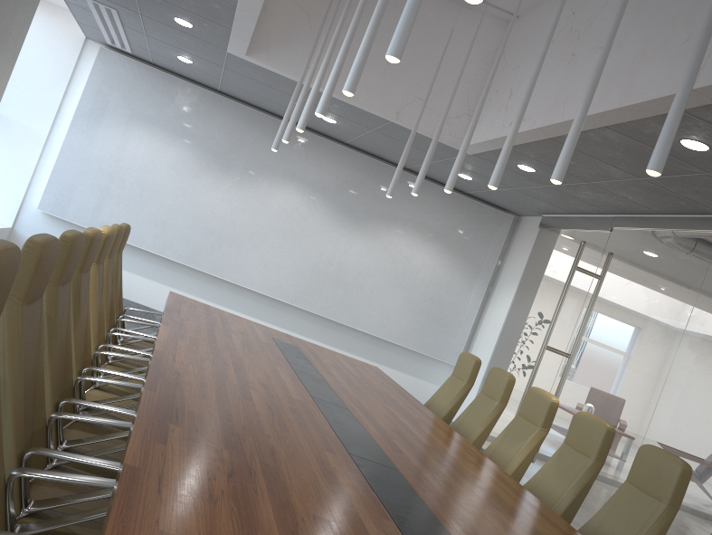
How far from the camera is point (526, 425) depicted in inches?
244

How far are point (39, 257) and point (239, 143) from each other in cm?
878

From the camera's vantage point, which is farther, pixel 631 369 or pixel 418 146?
pixel 418 146

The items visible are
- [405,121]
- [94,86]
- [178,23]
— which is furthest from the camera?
[94,86]

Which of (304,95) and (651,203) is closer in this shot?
(304,95)

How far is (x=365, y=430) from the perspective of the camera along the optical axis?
461 centimetres

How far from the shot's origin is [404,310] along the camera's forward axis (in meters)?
12.2

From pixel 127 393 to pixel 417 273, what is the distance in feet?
24.2

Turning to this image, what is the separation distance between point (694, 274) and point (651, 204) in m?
0.91

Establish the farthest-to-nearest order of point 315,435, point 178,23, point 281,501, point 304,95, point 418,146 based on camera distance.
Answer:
point 418,146 → point 178,23 → point 304,95 → point 315,435 → point 281,501

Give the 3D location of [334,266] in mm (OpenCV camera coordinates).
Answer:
(-326, -15, 11934)

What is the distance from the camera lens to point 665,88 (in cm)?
527

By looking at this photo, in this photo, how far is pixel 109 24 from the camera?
9625mm

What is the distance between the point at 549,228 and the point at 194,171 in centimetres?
508

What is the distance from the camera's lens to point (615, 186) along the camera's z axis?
8.26 m

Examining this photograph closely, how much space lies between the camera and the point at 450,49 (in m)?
9.00

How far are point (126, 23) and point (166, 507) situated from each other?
318 inches

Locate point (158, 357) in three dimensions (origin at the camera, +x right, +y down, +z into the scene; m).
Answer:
(-1.08, 0.49, 4.36)

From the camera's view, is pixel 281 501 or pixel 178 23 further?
pixel 178 23

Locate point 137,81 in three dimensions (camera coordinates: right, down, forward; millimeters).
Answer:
(-3090, -2642, 11182)

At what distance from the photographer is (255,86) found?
398 inches

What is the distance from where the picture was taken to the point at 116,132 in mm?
11169

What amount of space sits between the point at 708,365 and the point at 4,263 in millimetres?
6551
